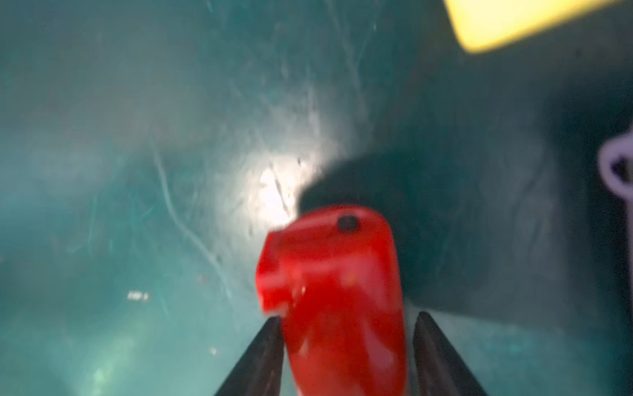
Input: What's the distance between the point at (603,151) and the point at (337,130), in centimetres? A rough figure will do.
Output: 7
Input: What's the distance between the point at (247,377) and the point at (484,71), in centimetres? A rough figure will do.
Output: 10
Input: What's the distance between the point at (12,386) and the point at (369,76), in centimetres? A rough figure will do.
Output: 28
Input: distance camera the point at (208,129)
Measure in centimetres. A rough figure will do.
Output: 10
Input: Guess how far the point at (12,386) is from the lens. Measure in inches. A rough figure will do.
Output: 8
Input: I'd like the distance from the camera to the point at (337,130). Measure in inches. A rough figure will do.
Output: 3
